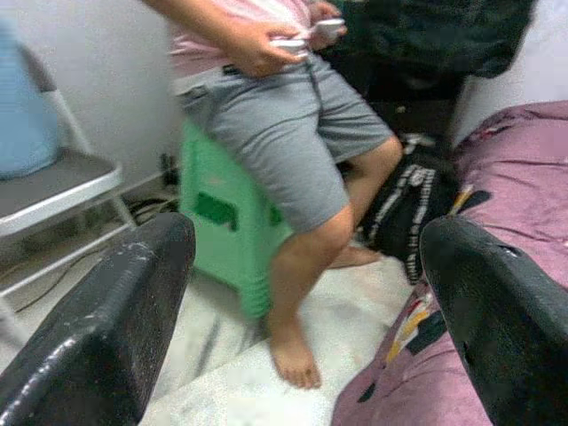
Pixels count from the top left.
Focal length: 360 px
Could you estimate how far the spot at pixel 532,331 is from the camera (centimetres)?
6.0 cm.
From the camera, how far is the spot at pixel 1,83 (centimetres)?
89.4 cm.
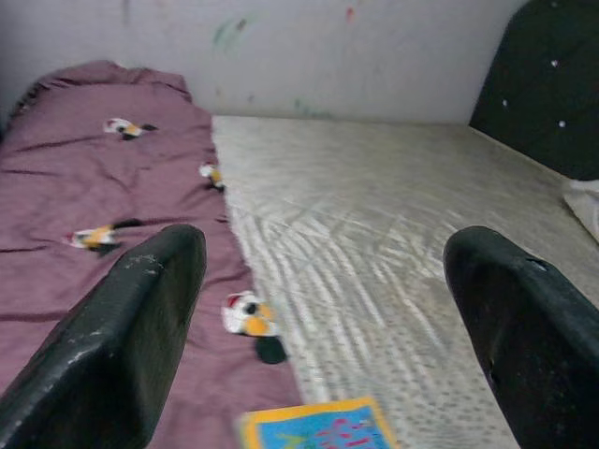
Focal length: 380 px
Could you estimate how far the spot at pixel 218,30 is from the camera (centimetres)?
116.4 cm.
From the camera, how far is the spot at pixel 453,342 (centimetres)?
57.9 cm.
